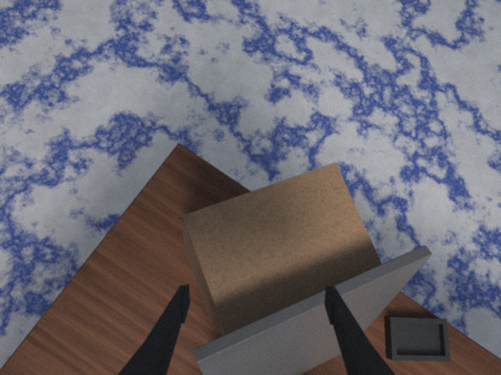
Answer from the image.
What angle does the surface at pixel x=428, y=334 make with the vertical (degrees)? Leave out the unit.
90
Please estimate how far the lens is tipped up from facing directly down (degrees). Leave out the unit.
18
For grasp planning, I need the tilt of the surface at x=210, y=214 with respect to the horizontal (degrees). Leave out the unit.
0
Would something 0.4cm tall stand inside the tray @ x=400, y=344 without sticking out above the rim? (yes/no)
yes
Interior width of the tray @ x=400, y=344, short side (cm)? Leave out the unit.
3.5
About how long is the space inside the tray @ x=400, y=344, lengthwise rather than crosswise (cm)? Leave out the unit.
6.2
